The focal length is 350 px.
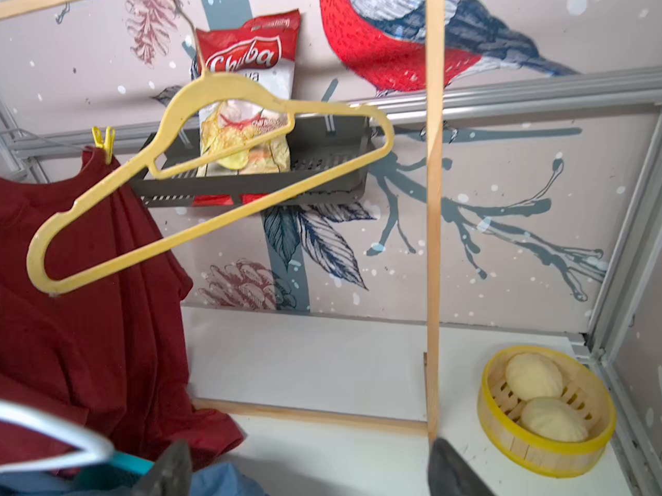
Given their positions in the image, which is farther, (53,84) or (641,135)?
(53,84)

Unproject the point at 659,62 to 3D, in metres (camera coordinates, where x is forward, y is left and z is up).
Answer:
(0.486, -0.419, 0.222)

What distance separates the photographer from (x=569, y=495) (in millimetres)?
473

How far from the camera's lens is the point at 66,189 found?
0.446 meters

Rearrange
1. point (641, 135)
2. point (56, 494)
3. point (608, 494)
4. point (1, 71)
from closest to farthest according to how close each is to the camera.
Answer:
1. point (56, 494)
2. point (608, 494)
3. point (641, 135)
4. point (1, 71)

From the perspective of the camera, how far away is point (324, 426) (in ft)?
1.900

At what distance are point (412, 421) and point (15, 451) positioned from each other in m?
0.509

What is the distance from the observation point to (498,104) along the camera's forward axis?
1.745 ft

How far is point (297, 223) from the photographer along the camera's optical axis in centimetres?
75.4

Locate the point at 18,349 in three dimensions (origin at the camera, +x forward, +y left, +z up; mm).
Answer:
(329, 318, -97)

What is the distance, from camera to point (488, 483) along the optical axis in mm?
491

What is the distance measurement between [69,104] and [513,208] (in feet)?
2.937

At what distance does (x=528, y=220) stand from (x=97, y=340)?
28.34 inches

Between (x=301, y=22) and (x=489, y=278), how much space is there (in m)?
0.552

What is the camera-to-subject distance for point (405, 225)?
2.314 feet

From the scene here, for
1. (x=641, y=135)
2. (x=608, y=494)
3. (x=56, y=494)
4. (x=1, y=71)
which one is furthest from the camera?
(x=1, y=71)

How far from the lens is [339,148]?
57.7 cm

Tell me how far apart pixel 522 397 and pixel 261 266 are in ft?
1.844

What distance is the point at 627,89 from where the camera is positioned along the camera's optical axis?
1.585ft

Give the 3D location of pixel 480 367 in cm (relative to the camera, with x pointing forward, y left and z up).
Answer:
(64.5, -26.7, -20.1)

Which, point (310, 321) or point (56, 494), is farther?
point (310, 321)

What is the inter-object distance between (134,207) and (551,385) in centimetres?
72.3

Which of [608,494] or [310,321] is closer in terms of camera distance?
[608,494]
